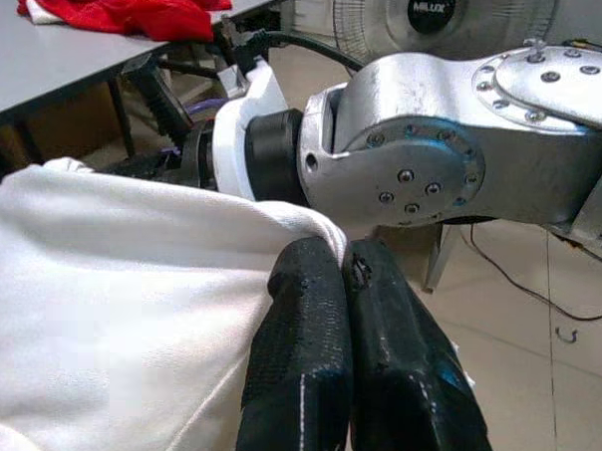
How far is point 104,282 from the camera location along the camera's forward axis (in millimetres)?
118

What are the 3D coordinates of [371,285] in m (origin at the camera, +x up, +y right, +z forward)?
(-0.011, 0.013, 0.073)

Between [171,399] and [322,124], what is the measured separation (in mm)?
108

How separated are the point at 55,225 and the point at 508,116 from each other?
6.10 inches

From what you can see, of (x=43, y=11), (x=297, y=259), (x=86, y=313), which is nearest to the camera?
(x=297, y=259)

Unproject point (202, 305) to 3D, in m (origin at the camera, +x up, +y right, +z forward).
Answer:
(-0.021, -0.026, 0.106)

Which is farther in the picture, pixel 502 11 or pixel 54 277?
pixel 502 11

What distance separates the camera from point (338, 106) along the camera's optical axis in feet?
0.539

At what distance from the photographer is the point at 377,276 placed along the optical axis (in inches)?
2.95

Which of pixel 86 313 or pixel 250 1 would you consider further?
pixel 250 1

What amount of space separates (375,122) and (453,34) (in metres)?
0.909

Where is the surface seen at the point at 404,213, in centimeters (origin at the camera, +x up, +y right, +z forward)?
(0.5, 4.3, 16.6)

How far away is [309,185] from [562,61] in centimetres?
10.6

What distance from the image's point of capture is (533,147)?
0.140 meters

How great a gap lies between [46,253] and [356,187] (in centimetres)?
10.9

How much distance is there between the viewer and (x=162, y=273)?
0.115 meters

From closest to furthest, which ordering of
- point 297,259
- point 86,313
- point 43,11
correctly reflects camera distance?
1. point 297,259
2. point 86,313
3. point 43,11

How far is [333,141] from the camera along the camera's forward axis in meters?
0.159

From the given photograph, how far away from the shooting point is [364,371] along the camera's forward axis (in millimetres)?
60

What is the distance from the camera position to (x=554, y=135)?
13.5cm

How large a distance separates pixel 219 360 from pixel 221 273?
2.3 centimetres

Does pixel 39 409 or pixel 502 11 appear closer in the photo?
pixel 39 409

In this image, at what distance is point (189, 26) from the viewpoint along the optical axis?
692 mm
